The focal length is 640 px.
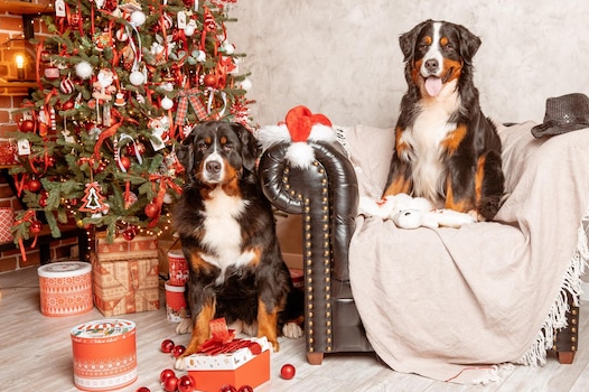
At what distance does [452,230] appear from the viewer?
2.59 metres

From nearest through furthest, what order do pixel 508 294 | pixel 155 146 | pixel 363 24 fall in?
pixel 508 294, pixel 155 146, pixel 363 24

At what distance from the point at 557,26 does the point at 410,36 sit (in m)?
1.08

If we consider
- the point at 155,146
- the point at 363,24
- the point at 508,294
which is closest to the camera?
the point at 508,294

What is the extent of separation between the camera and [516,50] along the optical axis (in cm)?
366

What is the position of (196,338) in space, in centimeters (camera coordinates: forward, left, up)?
(273, 42, -61)

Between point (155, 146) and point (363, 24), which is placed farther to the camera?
point (363, 24)

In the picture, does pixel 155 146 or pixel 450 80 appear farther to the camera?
pixel 155 146

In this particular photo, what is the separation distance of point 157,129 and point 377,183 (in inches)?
47.9

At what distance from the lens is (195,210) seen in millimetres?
2777

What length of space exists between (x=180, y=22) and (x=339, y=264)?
185cm

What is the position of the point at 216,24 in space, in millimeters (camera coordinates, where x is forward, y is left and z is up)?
(3994, 482, 1066)

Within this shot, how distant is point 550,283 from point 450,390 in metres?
0.58

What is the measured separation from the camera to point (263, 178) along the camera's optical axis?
8.82 feet

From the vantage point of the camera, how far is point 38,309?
11.7ft

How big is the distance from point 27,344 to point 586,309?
286cm

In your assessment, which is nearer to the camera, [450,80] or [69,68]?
[450,80]

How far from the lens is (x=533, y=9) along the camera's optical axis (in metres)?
3.58

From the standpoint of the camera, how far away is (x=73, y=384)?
2559 millimetres

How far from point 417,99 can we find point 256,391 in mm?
1520

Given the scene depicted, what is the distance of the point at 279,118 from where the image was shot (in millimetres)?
4601

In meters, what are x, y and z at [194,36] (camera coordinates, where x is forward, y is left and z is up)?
(3.88, 0.60, 0.96)

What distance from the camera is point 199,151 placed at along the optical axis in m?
2.71
